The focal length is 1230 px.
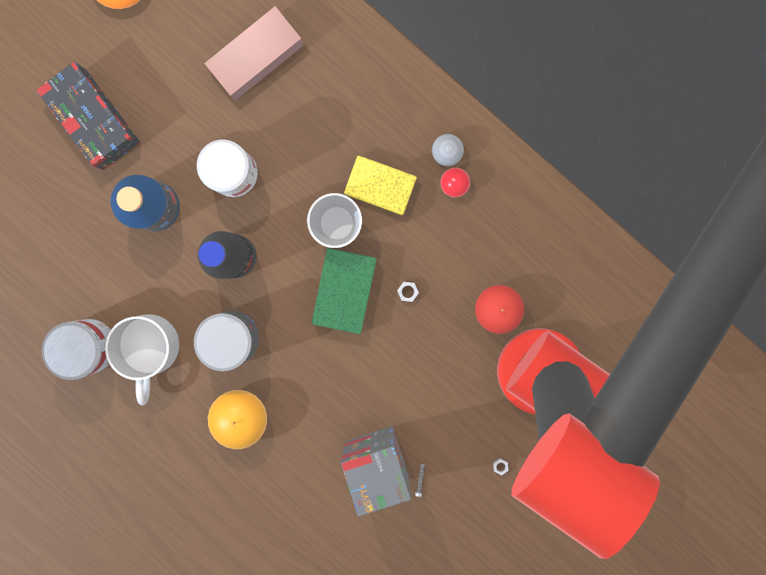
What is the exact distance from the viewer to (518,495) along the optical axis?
41.43 inches

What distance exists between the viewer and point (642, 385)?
1.064 meters

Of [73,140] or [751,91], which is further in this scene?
[751,91]

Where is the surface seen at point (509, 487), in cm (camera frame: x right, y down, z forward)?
(17.4, 27.3, 167.8)

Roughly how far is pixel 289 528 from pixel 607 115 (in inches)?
45.38

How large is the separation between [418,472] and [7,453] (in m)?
0.563

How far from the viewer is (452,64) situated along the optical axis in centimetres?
242.2

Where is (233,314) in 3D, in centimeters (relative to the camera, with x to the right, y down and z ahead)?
(-19.5, 3.4, 159.1)

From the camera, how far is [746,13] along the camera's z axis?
7.945ft

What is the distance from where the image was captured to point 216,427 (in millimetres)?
1611

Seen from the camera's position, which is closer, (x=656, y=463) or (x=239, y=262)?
(x=239, y=262)

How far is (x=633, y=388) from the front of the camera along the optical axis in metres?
1.065

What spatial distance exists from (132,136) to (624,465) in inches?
33.88

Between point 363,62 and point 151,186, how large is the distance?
1.130ft

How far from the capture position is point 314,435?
1677mm

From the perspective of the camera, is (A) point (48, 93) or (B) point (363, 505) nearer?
(B) point (363, 505)

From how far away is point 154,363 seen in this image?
1.671 meters
